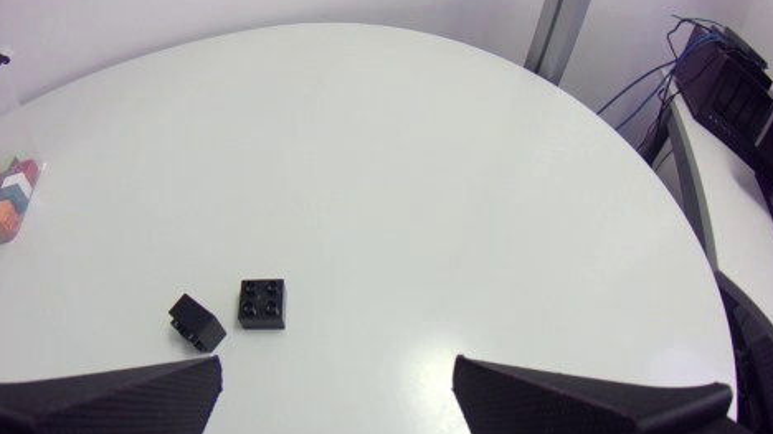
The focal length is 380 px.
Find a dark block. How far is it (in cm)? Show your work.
Position in the image: (263, 294)
Endpoints: (261, 279), (261, 329)
Size in the image = 329 − 279 = 50 px
True size ≈ 3.5 cm
Distance from the camera = focal length × true size / size in the image = 380 × 3.5 / 50 = 26.6 cm
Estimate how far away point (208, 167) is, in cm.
35.5
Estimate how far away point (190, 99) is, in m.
0.426
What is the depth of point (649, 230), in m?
0.328
